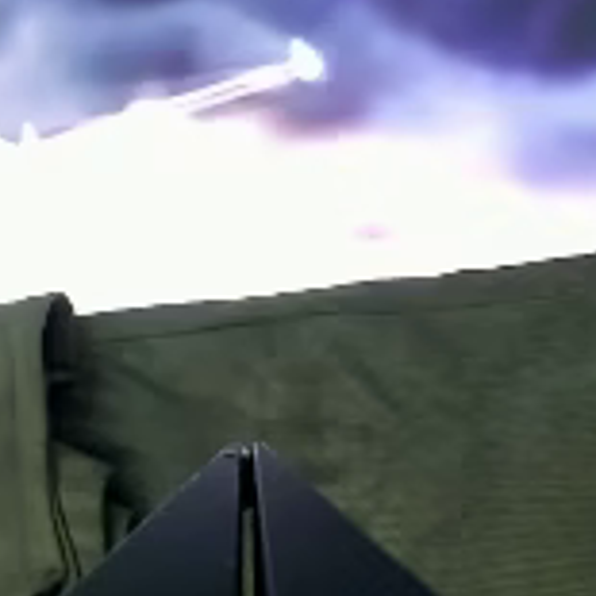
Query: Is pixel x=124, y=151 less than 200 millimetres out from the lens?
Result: No
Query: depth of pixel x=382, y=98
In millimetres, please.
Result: Approx. 407 millimetres
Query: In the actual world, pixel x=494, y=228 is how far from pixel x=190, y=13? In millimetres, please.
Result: Approx. 187 millimetres
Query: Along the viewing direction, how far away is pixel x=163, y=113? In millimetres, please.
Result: Approx. 450 millimetres
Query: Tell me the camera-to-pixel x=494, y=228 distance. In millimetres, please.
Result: Approx. 385 millimetres
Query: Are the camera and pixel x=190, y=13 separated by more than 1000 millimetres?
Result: No
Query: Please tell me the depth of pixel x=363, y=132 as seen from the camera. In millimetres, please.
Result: Approx. 409 millimetres
